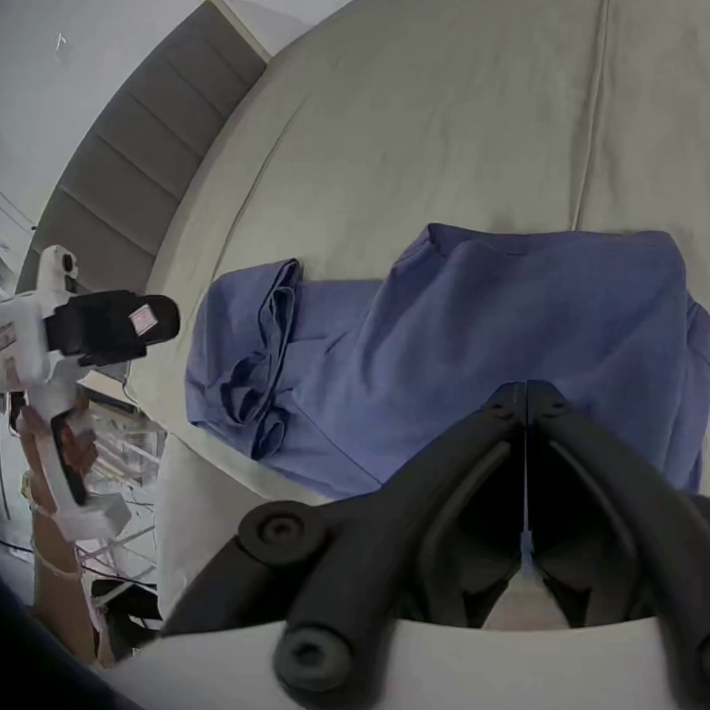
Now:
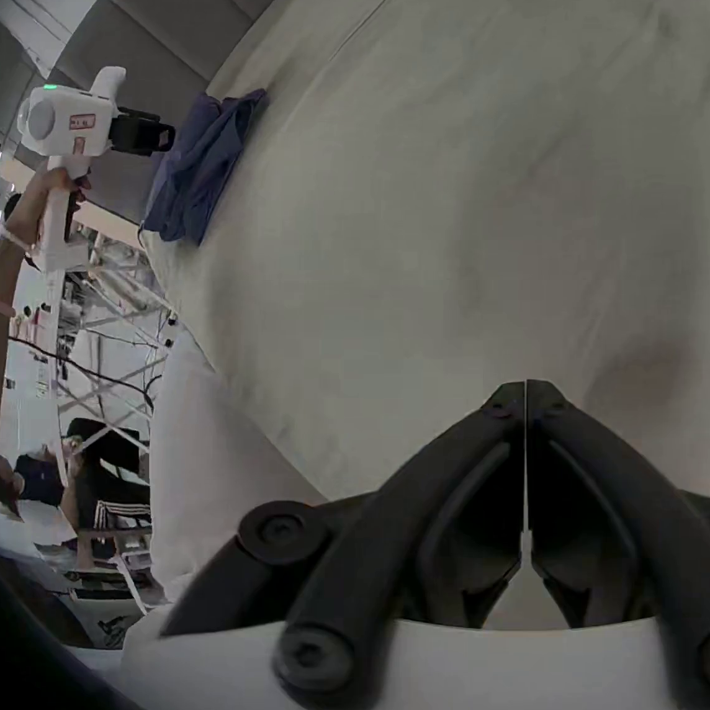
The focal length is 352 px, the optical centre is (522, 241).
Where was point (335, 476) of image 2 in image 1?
[255, 471]
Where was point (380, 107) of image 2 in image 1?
[257, 254]
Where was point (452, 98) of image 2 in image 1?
[287, 240]
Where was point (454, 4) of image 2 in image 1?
[290, 176]
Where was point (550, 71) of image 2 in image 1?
[327, 209]
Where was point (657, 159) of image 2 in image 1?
[365, 241]
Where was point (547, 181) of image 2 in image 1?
[322, 271]
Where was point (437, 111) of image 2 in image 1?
[281, 249]
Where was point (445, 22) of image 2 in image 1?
[285, 190]
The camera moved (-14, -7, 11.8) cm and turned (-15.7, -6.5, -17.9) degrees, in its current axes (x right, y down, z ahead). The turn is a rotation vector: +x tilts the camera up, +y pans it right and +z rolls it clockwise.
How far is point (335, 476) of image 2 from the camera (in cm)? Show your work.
In image 1: (255, 471)
Lens distortion: too large to triangulate
Depth by eye: about 14.6 cm
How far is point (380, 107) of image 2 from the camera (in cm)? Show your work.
In image 1: (257, 254)
Lens distortion: too large to triangulate
Depth by eye: about 22.1 cm
